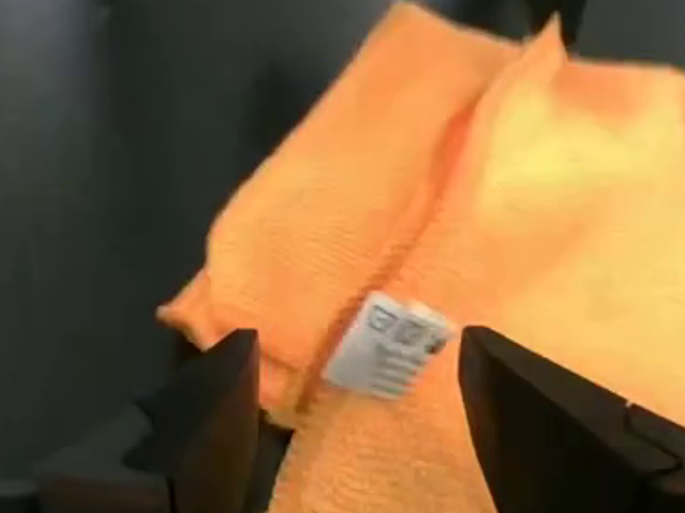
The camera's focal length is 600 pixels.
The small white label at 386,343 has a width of 0.02 metres.
